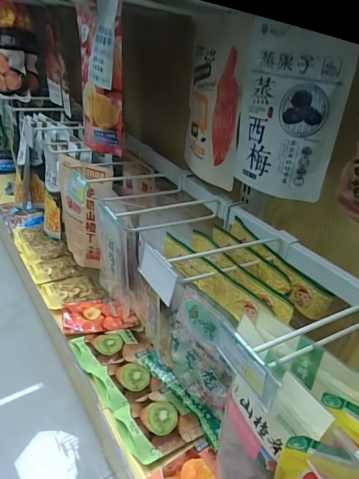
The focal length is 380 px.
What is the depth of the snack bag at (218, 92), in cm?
59.7
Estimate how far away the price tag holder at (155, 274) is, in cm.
44.7
